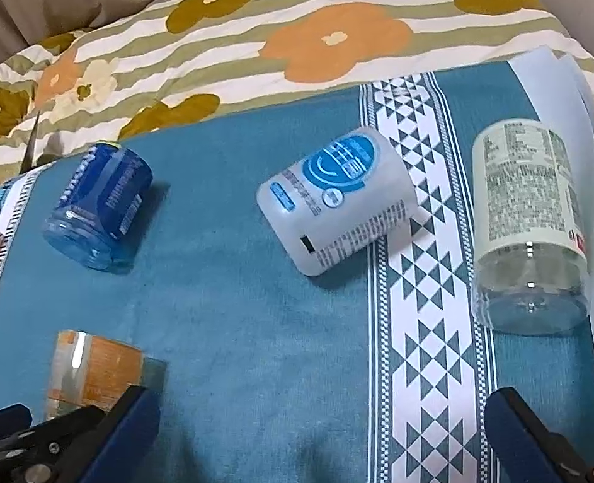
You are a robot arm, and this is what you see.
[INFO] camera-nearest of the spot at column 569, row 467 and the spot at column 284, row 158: The spot at column 569, row 467.
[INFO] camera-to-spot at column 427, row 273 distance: 21.8 cm.
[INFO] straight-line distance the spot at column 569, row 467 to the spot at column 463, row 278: 15.9 cm.
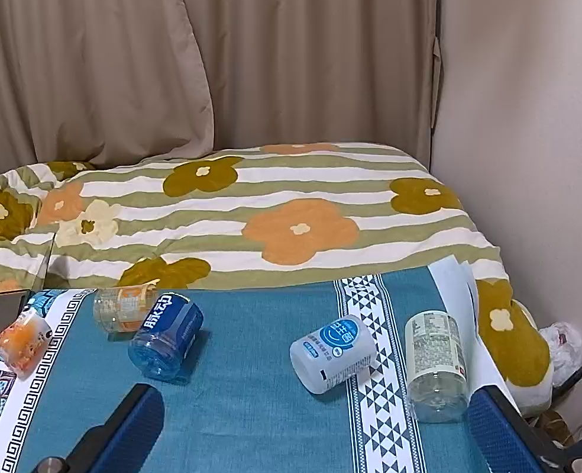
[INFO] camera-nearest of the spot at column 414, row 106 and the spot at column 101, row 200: The spot at column 101, row 200.
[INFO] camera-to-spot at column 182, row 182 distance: 116.6 cm.
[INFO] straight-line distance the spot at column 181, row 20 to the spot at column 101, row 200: 68.3 cm.
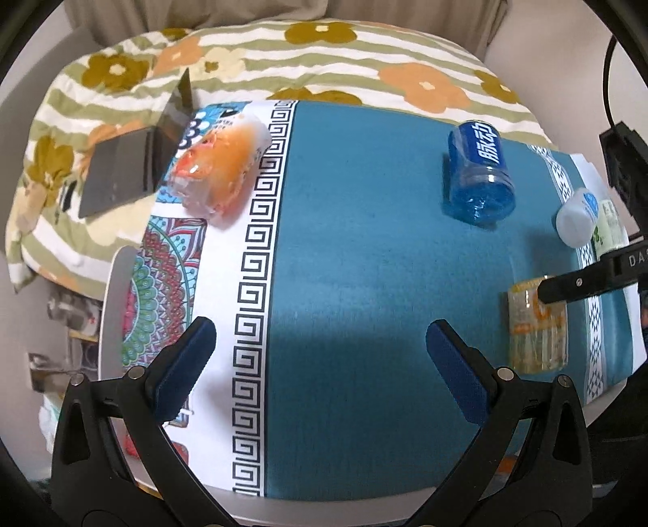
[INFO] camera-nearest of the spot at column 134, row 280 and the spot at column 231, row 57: The spot at column 134, row 280.
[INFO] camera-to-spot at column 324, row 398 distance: 15.7 cm.
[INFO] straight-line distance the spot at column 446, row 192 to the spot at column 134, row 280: 30.0 cm.
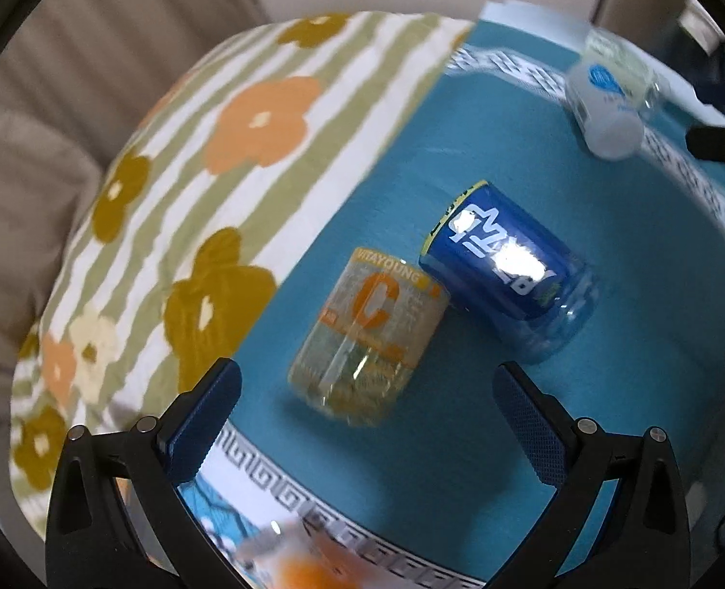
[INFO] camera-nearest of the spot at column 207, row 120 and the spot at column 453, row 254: The spot at column 453, row 254.
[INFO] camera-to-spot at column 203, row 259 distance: 46.0 cm.
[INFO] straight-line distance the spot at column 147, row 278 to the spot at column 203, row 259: 16.2 cm.
